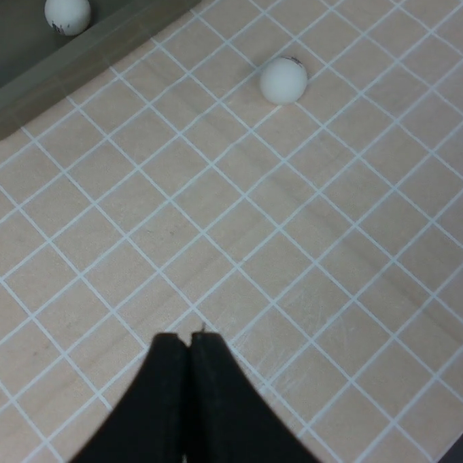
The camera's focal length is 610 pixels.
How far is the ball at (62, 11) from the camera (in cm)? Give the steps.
Real size ~ 3.8 cm
Edge pixels: (45, 11), (90, 11)
Apparent size = 90 - 45 = 45 px
Distance = focal length * real size / apparent size = 610 * 3.8 / 45 = 51.5 cm
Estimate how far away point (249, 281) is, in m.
0.478
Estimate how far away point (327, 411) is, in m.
0.444
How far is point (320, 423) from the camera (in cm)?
44.1
